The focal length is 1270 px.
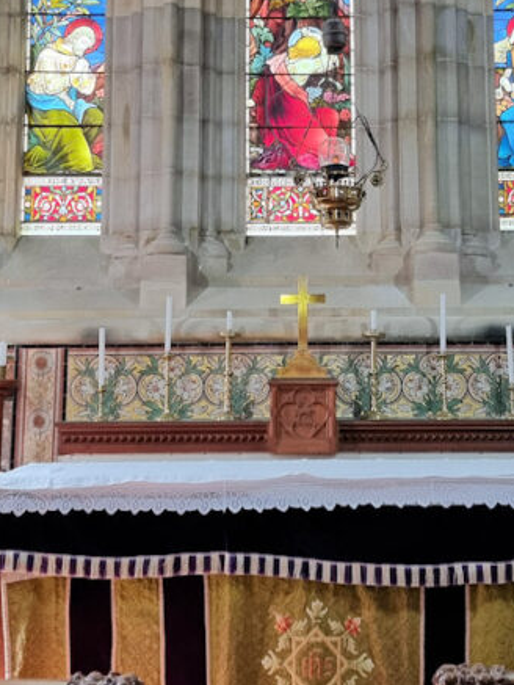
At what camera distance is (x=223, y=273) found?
6.76 m

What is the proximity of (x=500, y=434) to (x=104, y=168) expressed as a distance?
281 centimetres

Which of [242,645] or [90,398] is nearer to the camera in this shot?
[242,645]

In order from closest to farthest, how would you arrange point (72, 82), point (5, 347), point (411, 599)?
point (411, 599) → point (5, 347) → point (72, 82)

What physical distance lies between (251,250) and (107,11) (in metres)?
1.58

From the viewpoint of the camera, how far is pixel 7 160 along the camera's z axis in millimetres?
7032

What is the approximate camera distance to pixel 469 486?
14.9 feet

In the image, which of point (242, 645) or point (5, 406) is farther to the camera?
point (5, 406)

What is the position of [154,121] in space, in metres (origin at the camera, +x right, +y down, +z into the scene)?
(-0.55, -1.19, 6.77)

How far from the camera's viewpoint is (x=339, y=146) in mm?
6937

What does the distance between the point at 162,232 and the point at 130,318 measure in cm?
49

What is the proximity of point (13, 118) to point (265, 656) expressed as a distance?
3.64m

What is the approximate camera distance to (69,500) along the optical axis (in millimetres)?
4564

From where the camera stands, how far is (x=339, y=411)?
6.40m

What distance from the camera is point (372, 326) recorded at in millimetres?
6019

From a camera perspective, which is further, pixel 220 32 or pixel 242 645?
pixel 220 32

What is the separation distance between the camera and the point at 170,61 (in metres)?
6.73

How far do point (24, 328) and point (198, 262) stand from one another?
96 cm

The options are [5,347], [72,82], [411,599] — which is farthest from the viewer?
[72,82]

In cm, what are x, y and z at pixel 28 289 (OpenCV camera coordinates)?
(-120, -29, 677)

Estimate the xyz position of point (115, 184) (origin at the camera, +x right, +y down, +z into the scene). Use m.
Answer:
(-0.77, -0.86, 6.90)

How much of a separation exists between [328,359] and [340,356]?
7 centimetres

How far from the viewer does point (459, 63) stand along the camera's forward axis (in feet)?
22.2
